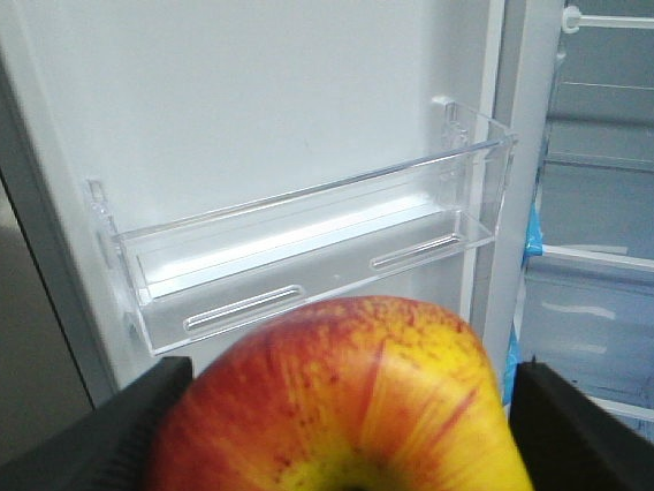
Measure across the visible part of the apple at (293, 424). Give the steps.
Real size ~ 5.5 cm
Edges: (165, 424), (508, 424)
Apparent size = 508 - 165 = 343 px
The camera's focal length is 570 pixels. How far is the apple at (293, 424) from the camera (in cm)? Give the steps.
Distance = focal length * real size / apparent size = 570 * 5.5 / 343 = 9.1 cm
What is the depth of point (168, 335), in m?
0.339
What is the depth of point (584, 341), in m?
1.181
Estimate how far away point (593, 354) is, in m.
1.189
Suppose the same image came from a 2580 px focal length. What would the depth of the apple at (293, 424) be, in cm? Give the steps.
Distance = focal length * real size / apparent size = 2580 * 5.5 / 343 = 41.4 cm
